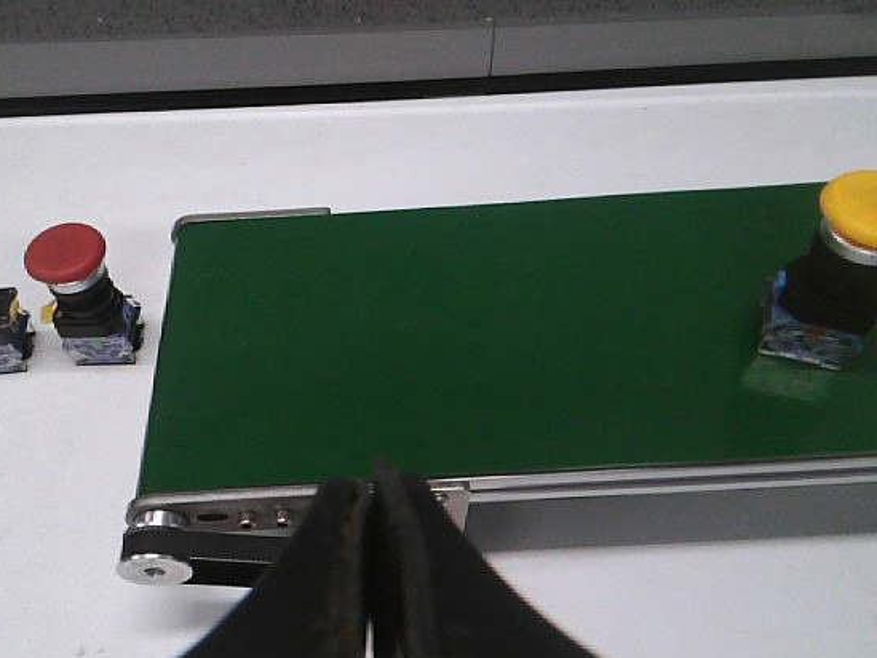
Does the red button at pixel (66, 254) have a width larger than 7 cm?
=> No
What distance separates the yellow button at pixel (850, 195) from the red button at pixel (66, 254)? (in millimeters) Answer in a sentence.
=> In the real scene, the yellow button at pixel (850, 195) and the red button at pixel (66, 254) are separated by 331 mm, point to point.
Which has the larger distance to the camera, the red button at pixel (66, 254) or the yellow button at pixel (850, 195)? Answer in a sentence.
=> In terms of distance to the camera, between the red button at pixel (66, 254) and the yellow button at pixel (850, 195) the larger belongs to the red button.
